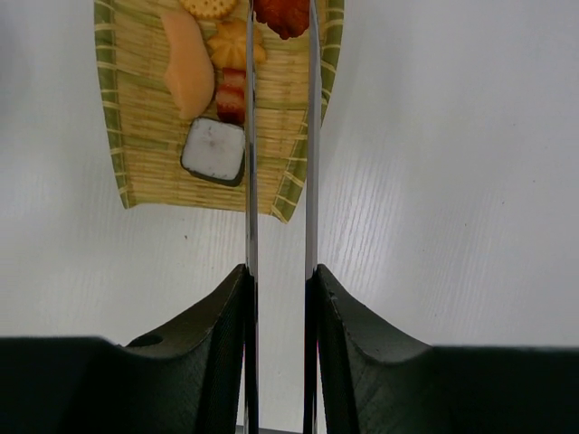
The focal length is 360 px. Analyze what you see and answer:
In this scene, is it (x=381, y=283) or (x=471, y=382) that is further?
(x=381, y=283)

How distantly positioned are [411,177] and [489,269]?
11.2 centimetres

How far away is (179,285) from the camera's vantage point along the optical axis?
303 millimetres

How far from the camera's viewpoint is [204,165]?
0.245 m

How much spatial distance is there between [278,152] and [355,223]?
0.300ft

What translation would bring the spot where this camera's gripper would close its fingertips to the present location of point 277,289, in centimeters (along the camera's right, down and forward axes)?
(-0.7, 4.0, 15.9)

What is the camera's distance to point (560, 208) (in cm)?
30.6

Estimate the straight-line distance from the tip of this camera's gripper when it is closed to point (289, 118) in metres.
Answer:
0.150

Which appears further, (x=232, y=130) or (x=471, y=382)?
(x=232, y=130)

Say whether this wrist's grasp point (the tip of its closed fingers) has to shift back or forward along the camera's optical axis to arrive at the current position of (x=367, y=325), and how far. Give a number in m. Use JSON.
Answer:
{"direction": "back", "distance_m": 0.065}

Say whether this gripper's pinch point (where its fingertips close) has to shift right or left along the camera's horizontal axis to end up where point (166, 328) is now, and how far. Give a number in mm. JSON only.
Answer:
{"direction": "left", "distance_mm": 25}

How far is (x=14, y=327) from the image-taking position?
11.94 inches

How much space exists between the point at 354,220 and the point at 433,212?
0.069m

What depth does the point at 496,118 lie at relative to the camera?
292 millimetres

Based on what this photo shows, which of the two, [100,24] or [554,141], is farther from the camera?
[554,141]

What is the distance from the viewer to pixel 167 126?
0.265 metres

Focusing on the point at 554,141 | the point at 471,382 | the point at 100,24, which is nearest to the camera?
the point at 471,382

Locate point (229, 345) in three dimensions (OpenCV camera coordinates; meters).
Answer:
(-0.014, 0.028, 0.080)

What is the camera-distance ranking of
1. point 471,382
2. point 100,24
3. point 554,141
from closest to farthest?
point 471,382 → point 100,24 → point 554,141

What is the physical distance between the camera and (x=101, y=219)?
11.49 inches

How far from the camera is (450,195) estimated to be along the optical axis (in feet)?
0.986

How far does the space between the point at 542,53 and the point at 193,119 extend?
285 millimetres

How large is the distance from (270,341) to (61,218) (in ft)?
0.673

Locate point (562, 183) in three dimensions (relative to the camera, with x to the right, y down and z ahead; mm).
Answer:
(236, -32, 303)

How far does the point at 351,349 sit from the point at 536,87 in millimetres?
323

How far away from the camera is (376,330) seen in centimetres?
8.1

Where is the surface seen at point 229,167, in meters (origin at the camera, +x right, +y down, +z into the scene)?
(-0.041, -0.036, 0.245)
